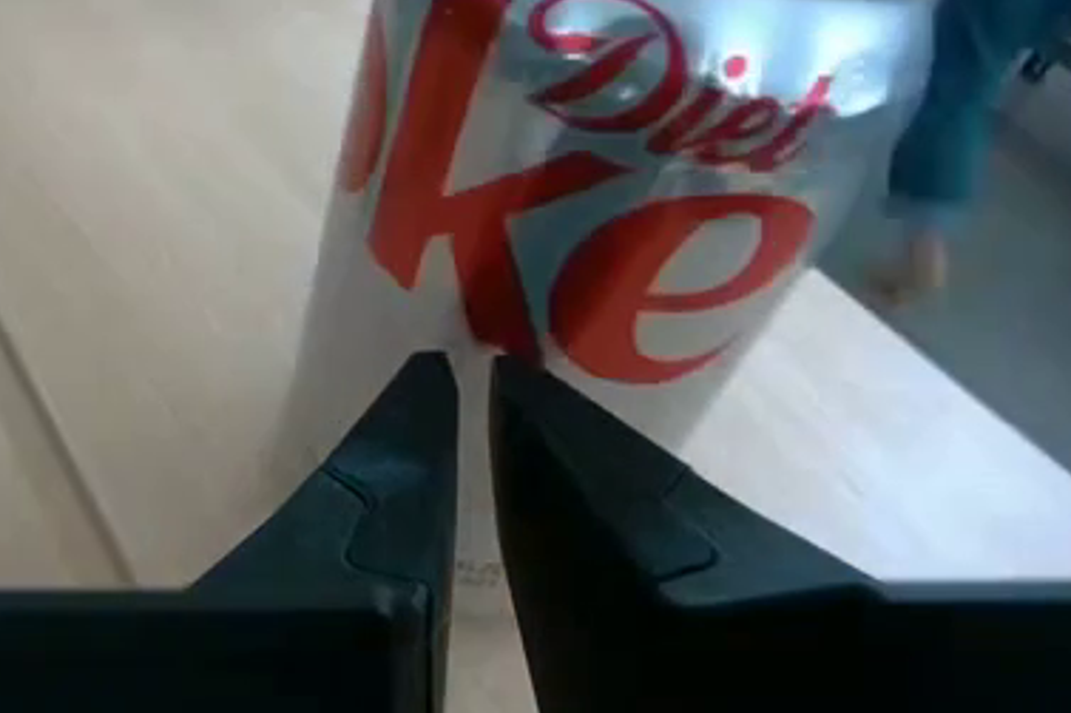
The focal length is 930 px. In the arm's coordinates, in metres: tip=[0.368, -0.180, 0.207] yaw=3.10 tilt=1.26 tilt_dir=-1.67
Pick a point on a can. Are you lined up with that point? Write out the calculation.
Can: at (640, 169)
Going straight down, the gripper lands at: (397, 675)
Error right in the picture ≈ 0.011 m
Error up in the picture ≈ 0.014 m
Picture right, in the arm's axes = (cos(yaw), sin(yaw)) = (cos(3.10), sin(3.10)) = (-0.999, 0.042)
Picture up, in the arm's axes = (-sin(yaw), cos(yaw)) = (-0.042, -0.999)
Move = error right × picture right + error up × picture up = 0.011 × (-0.999, 0.042) + 0.014 × (-0.042, -0.999) = (-0.012, -0.014) m
Goal = tip + move = (0.368, -0.180) + (-0.012, -0.014) = (0.356, -0.194) m
Distance to move = √((-0.012)² + (-0.014)²) = 0.018 m
Lined up (within 0.02 m)? 0.018 < 0.02, so yes
